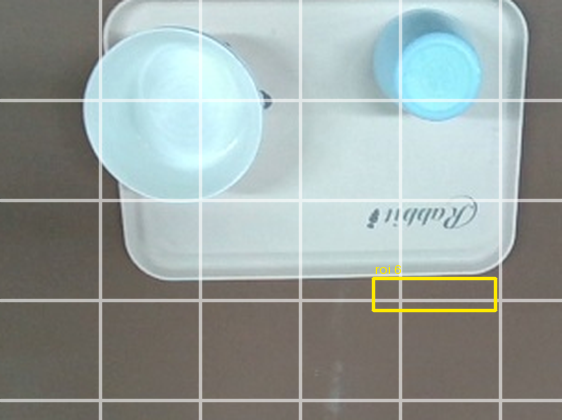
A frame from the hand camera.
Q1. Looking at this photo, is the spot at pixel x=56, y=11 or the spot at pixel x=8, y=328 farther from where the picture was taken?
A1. The spot at pixel x=8, y=328 is the more distant one.

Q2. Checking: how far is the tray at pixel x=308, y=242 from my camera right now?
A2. Maybe 57.2 cm.

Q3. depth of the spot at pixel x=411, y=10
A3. 50.9 cm from the camera.

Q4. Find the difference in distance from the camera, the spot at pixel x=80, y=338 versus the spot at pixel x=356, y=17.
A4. 10.1 cm.

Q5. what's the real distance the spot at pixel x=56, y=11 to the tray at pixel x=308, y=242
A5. My estimate is 25.4 cm.

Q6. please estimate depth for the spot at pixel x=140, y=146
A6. It's about 52.9 cm away.

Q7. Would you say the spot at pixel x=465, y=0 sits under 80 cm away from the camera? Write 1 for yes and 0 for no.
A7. 1

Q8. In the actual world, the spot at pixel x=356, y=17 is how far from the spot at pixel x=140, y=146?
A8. Roughly 18.2 cm in a straight line.

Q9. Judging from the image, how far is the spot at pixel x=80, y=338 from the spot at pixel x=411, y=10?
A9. 37.8 cm or so.

